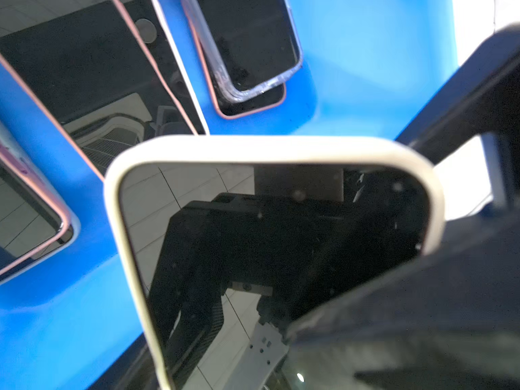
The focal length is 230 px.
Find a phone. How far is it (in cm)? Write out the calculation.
Pixel: (239, 15)
Edge pixels: (202, 44), (291, 15)
Apparent size = sqrt((291 - 202)^2 + (44 - 15)^2) = 94 px
True size ≈ 7.5 cm
Distance = focal length * true size / apparent size = 230 * 7.5 / 94 = 18.4 cm
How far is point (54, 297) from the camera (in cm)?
18.3
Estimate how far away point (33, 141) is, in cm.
15.5
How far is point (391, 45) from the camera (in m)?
0.164
